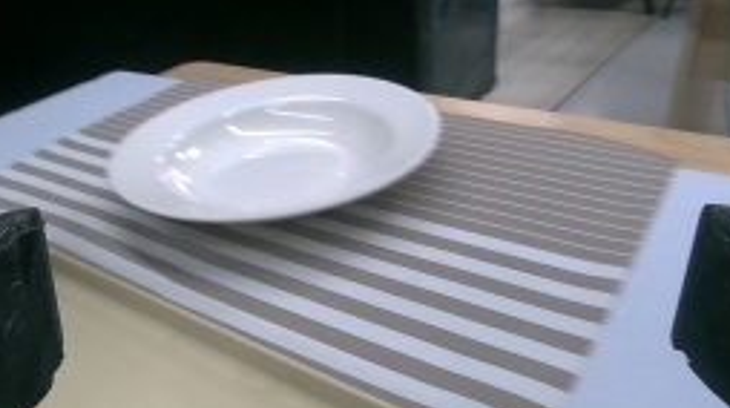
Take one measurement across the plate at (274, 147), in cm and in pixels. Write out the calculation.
Actual size ≈ 20.7 cm
Opposite edges: (111, 176), (437, 121)
Size in the image = √((437 - 111)² + (176 - 121)²) = 331 px
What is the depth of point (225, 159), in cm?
44.8
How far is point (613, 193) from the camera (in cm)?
36.7
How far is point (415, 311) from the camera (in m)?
0.300
